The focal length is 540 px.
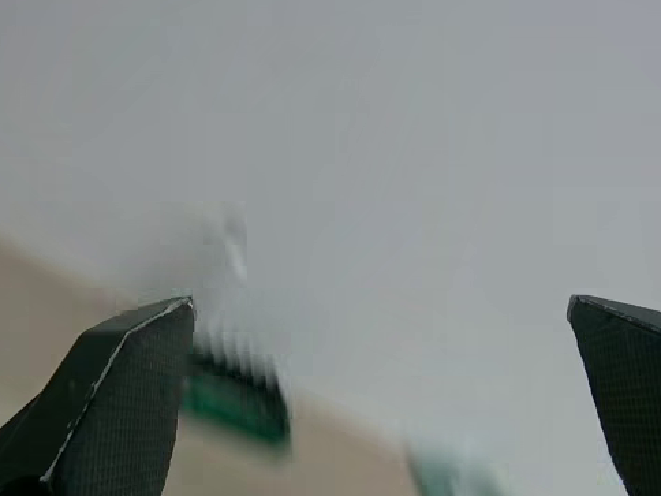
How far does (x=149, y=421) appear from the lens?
7.9 cm

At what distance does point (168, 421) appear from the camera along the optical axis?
0.09 metres

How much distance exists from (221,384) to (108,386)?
46.2 centimetres

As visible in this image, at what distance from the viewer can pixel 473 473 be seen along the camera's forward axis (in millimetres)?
656

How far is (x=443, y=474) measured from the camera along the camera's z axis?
0.63m

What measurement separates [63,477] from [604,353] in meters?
0.08

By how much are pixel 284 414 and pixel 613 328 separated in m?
0.48

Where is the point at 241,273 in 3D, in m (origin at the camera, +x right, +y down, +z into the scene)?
(-0.094, 0.028, 0.567)

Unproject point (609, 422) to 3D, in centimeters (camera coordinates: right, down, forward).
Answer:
(4.6, 2.9, 8.7)

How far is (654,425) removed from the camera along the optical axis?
0.07 metres

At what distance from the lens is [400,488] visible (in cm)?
58.8

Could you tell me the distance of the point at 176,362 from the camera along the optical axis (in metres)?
0.09

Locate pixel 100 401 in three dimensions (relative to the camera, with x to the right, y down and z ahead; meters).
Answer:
(-0.028, 0.019, 0.065)

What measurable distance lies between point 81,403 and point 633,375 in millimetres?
78

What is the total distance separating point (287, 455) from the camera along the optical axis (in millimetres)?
509

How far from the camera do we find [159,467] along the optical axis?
0.08m
